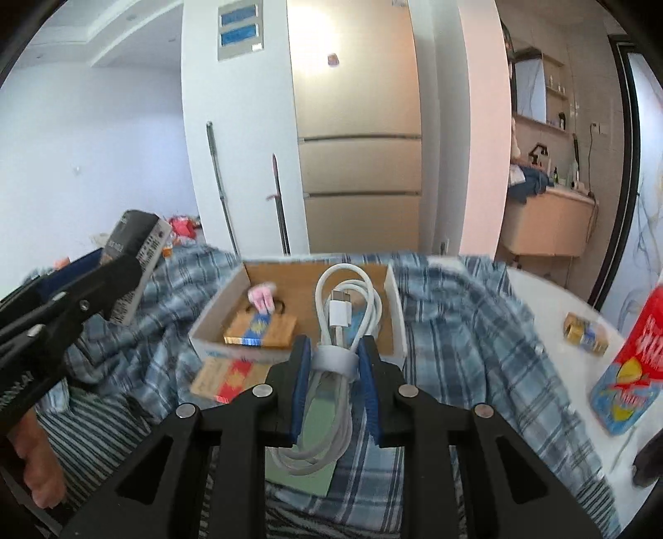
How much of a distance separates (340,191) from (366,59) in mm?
609

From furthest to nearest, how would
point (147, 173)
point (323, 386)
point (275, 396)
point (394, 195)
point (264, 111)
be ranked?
point (147, 173) → point (264, 111) → point (394, 195) → point (323, 386) → point (275, 396)

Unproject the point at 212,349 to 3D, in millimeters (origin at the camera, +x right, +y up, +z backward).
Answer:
(-132, -81, -255)

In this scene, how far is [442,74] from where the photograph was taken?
3.356ft

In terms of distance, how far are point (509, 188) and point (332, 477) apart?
141.6 cm

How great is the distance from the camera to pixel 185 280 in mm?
405

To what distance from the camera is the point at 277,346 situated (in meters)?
0.281

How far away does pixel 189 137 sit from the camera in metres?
1.400

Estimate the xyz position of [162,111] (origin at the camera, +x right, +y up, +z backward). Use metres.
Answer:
(-2.192, 2.156, -2.253)

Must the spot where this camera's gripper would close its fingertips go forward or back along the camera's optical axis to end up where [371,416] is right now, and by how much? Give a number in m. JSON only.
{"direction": "back", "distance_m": 0.054}

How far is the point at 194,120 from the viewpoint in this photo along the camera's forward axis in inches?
52.53

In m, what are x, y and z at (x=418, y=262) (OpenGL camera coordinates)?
(0.169, 0.028, -0.469)

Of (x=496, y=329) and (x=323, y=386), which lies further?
(x=496, y=329)

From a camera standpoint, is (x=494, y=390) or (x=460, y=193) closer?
(x=494, y=390)

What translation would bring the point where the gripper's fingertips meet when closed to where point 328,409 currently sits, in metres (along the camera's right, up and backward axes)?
(-0.003, -0.088, -0.088)

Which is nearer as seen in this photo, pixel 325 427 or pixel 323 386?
pixel 323 386

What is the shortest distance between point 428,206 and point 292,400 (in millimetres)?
1691

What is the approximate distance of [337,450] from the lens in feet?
0.332

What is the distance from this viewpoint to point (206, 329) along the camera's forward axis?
0.292 m

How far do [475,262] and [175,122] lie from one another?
3.784 meters

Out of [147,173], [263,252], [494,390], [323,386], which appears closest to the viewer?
[323,386]

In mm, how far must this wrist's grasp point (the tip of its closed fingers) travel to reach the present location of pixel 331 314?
17

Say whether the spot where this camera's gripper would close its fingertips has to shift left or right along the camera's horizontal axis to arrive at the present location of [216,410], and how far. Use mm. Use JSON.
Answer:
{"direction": "left", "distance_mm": 38}

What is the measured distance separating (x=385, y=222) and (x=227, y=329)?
92.2 cm

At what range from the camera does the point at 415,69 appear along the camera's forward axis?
74.0 cm

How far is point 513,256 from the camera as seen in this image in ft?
5.113

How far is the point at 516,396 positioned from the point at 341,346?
0.211 meters
